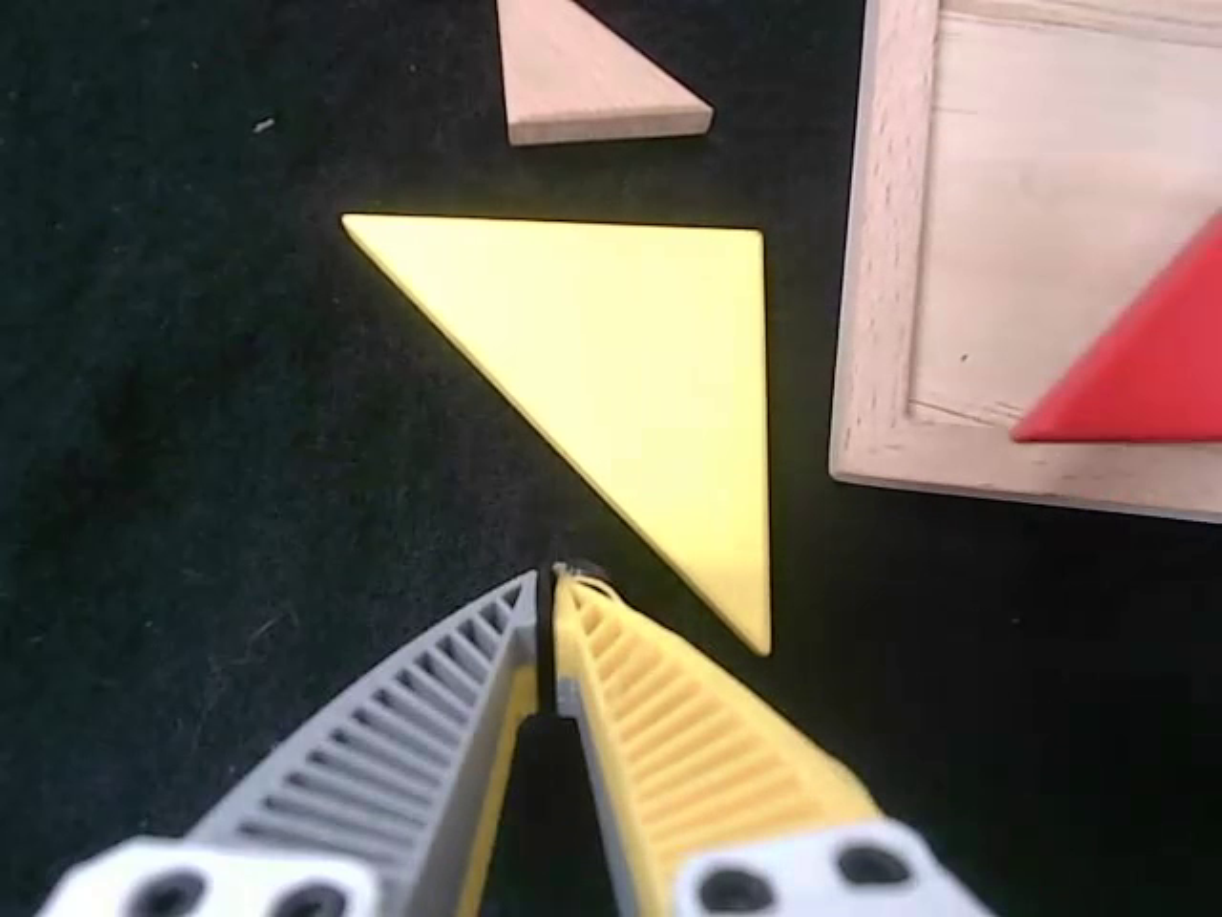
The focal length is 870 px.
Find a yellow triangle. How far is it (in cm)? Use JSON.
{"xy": [611, 363], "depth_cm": 14.2}
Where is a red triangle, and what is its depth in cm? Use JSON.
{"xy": [1146, 363], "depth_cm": 13.5}
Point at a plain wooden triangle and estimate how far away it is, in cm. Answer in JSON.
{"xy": [583, 86], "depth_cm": 14.7}
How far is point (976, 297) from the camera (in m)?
0.14
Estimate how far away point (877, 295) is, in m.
0.14
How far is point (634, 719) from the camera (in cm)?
9.5
